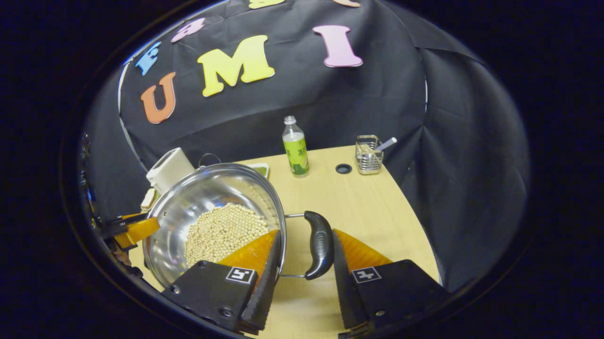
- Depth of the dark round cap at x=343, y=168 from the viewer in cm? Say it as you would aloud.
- fifty centimetres
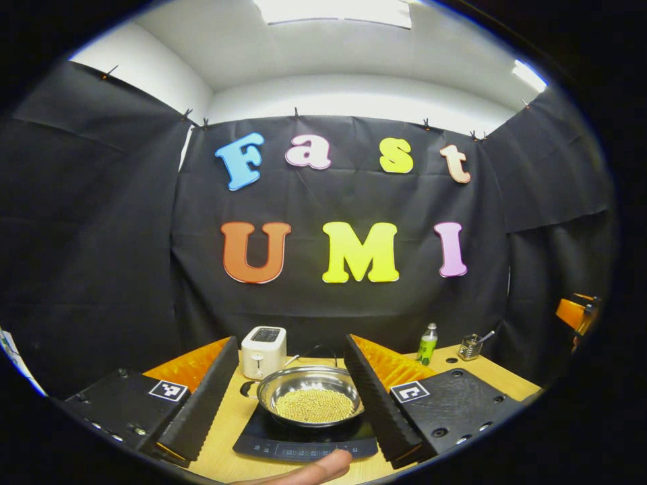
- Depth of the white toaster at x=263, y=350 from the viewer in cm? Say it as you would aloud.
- fifty-four centimetres
